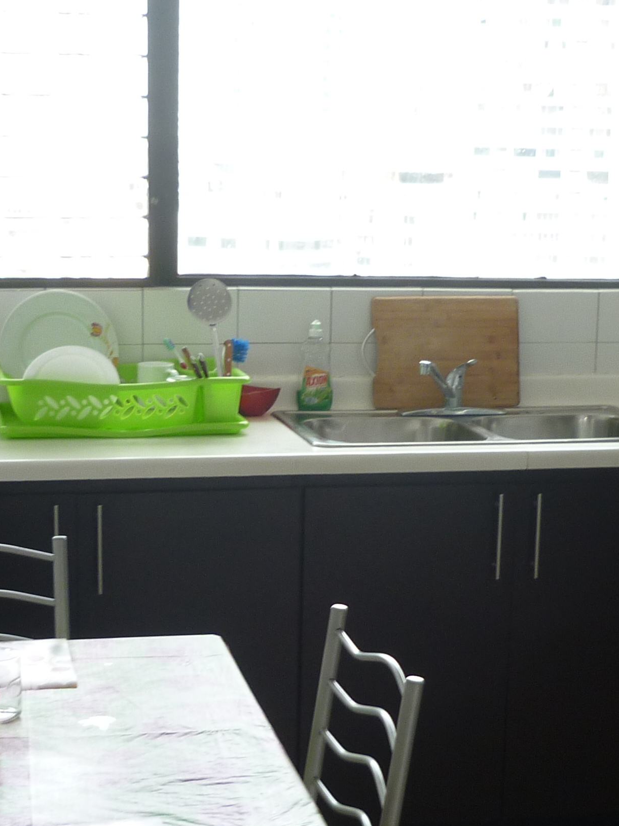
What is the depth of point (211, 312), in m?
3.785
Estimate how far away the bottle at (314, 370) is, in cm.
406.4
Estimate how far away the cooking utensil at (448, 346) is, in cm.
412.3
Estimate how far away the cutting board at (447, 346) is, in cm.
412.3
